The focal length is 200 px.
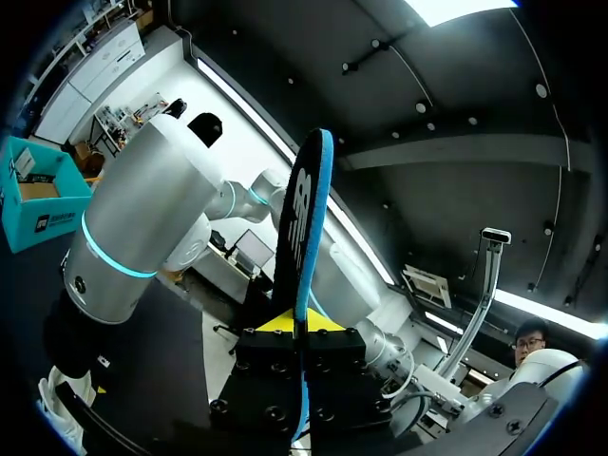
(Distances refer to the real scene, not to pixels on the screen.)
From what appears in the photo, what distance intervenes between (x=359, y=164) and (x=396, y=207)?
1158 mm

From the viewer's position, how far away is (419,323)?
4645mm

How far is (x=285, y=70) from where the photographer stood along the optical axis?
2.42m

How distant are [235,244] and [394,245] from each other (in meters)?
3.15

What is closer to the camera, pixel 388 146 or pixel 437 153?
pixel 437 153

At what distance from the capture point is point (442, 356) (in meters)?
4.13

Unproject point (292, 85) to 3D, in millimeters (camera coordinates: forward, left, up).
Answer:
(2607, 166, 2390)

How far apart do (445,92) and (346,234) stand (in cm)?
307.8

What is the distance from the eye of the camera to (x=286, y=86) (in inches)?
103.50

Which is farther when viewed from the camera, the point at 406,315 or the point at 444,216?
the point at 406,315

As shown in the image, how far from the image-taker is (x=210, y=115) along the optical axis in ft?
5.61

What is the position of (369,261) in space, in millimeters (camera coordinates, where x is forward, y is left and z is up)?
(4252, -1475, -640)

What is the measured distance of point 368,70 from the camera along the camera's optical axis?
64.62 inches

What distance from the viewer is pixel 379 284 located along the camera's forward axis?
452.8cm

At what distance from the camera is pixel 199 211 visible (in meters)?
0.14

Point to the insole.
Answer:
(309,229)

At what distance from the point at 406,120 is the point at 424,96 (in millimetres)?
441

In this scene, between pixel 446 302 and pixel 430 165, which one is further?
pixel 446 302
